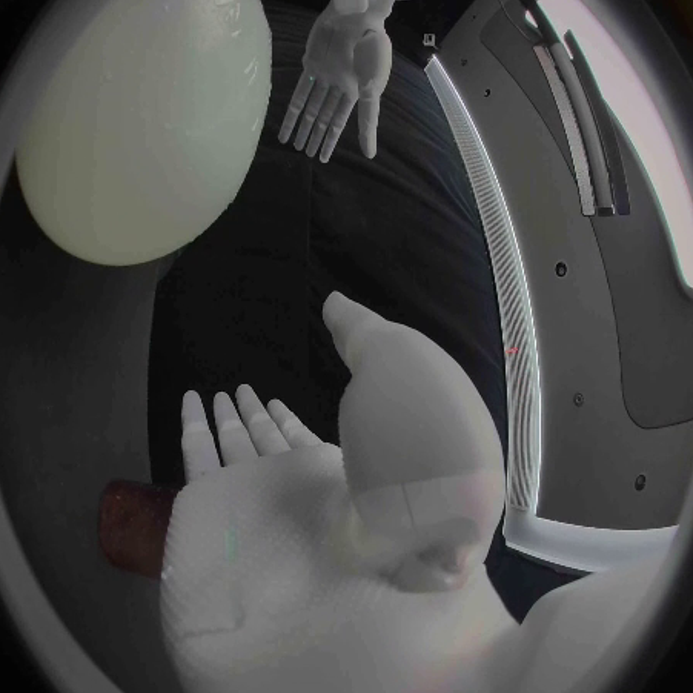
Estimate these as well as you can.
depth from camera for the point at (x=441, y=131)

125.4 cm

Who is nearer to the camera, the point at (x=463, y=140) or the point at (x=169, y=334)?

the point at (x=169, y=334)

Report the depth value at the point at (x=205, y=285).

49.5 cm

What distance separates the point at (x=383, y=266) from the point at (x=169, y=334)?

75.9 cm

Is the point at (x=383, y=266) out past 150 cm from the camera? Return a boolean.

false

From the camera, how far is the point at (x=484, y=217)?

124.2 cm

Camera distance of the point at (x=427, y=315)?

88.5 cm

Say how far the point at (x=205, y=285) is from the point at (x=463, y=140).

203.7 cm

